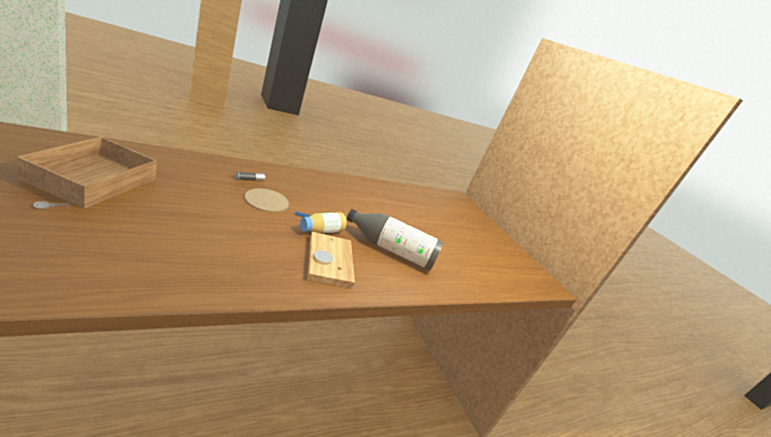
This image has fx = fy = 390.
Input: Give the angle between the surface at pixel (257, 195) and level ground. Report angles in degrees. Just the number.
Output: 0
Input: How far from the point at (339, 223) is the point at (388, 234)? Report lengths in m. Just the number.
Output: 0.11
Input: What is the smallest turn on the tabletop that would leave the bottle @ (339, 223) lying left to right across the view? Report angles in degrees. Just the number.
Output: 37
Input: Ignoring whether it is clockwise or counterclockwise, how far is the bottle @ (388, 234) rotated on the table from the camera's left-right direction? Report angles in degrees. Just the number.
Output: 17
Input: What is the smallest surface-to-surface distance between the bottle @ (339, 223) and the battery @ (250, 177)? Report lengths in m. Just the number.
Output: 0.20
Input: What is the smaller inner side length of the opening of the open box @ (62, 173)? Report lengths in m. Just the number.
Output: 0.12
